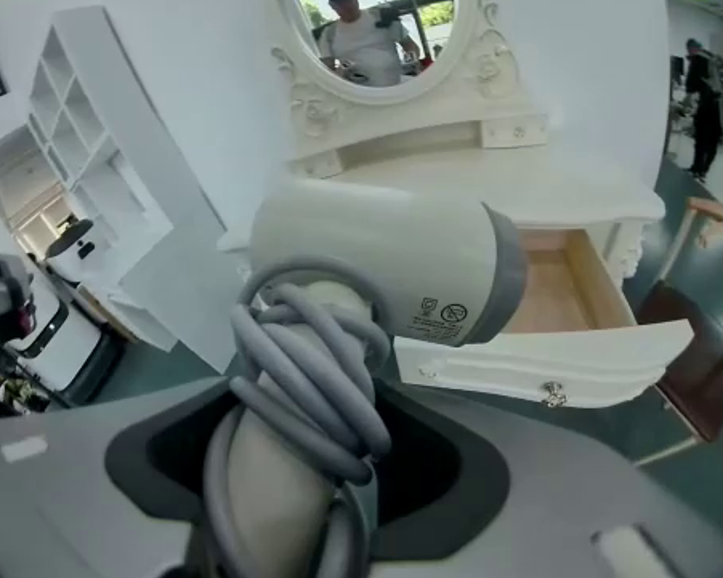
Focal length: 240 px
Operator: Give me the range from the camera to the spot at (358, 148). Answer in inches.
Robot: It's roughly 26.5 in from the lens.
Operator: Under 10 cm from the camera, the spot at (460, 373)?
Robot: no
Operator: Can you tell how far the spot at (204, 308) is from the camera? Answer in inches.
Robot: I'd estimate 42.0 in.
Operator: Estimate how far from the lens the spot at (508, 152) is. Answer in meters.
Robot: Somewhere near 0.515 m.
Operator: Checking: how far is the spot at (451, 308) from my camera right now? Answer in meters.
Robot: Looks like 0.116 m.
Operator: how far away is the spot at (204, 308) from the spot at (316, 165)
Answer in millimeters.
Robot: 921 mm or so.
